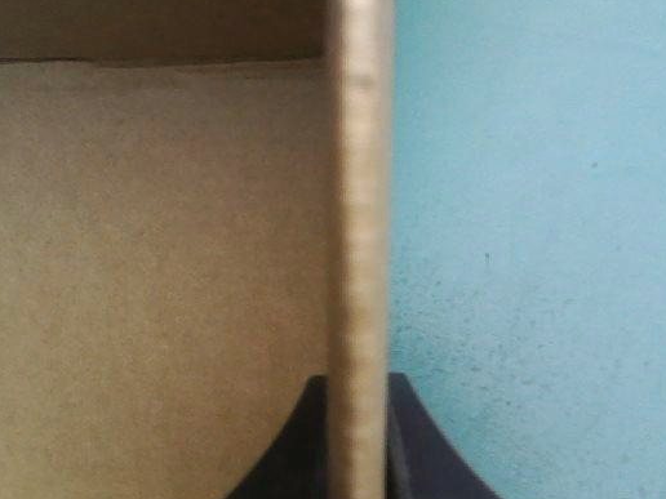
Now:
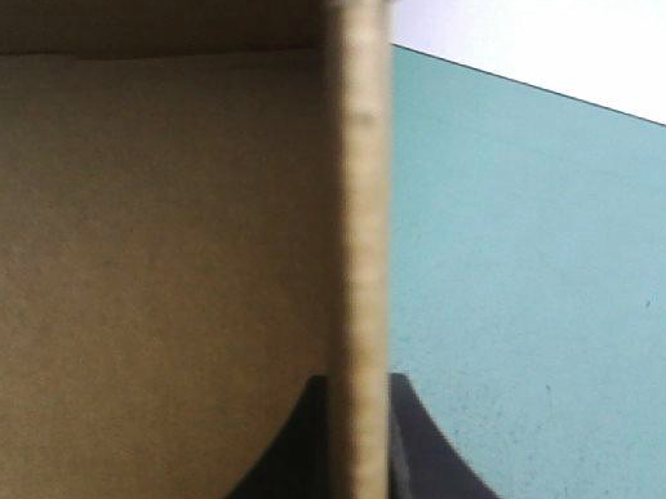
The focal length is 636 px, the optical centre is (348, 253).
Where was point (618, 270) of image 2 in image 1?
[563, 135]
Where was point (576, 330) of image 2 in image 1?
[517, 199]
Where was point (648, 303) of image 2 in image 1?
[593, 165]
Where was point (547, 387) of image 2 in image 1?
[487, 256]
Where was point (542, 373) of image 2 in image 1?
[482, 243]
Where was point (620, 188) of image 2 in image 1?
[568, 53]
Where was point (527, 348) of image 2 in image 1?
[468, 221]
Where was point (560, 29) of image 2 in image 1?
out of view
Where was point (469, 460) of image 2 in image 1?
[409, 329]
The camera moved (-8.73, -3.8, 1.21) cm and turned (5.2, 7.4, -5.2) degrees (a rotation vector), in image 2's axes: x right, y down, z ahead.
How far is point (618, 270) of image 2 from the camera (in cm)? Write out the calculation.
In image 1: (563, 135)
Lens distortion: small
Corrected for the turn = (563, 135) rotated by (-5.2, -7.4, 5.2) degrees = (480, 212)
Parallax in x = 480 - 618 = -138 px
Pixels from centre = 480 - 348 = 132 px
Depth = (focal length * move right - pixels from centre * move ahead) / parallax = (636 * (-8.73) - 132 * 1.21) / (-138) = (-5552.28 - 159.72) / (-138) = -5712 / (-138) = 41.4 cm
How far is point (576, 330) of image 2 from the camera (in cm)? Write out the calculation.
In image 1: (517, 199)
Lens distortion: small
Corrected for the turn = (517, 199) rotated by (-5.2, -7.4, 5.2) degrees = (433, 269)
Parallax in x = 433 - 576 = -143 px
Pixels from centre = 433 - 348 = 85 px
Depth = (focal length * move right - pixels from centre * move ahead) / parallax = (636 * (-8.73) - 85 * 1.21) / (-143) = (-5552.28 - 102.85) / (-143) = -5655.13 / (-143) = 39.5 cm
